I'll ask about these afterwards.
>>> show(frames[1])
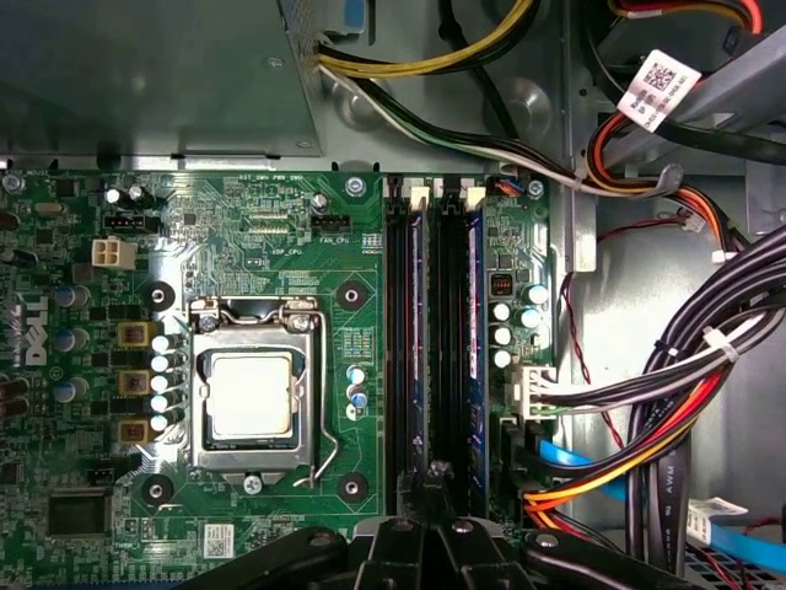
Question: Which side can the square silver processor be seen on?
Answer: left

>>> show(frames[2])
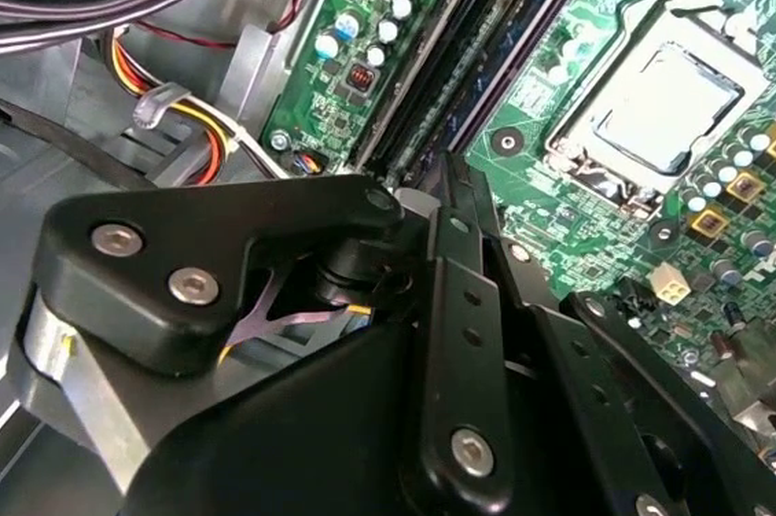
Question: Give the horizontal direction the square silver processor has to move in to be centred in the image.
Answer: left

